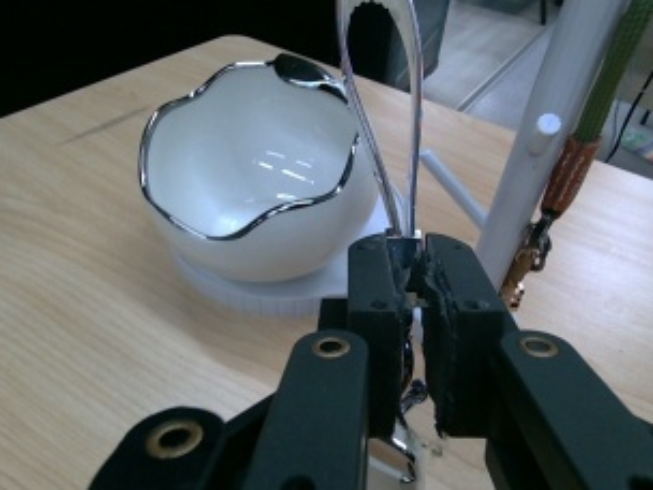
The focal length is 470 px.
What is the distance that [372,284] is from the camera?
86 millimetres

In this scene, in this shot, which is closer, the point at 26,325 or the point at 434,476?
the point at 434,476

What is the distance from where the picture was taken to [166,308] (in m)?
0.285

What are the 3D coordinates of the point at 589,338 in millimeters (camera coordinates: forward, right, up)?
(277, 164, -58)

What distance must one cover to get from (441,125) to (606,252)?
0.668ft

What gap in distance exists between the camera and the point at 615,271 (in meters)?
0.320

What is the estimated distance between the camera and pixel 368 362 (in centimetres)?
6.8

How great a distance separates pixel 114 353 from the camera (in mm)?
262

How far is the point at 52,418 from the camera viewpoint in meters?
0.235

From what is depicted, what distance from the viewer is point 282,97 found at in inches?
11.32

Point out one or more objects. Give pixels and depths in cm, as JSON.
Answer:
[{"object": "metal spoon", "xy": [383, 89], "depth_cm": 51.4}, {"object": "white bowl", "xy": [256, 185], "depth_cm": 31.3}, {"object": "white post", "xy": [548, 132], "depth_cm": 16.9}]

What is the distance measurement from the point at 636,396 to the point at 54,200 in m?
0.402

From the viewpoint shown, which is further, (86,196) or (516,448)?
(86,196)

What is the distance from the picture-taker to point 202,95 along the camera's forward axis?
292 millimetres

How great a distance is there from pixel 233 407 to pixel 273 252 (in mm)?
82

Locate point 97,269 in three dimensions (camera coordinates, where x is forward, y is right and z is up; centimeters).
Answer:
(30.6, -14.3, -1.6)

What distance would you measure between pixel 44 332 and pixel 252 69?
7.44 inches
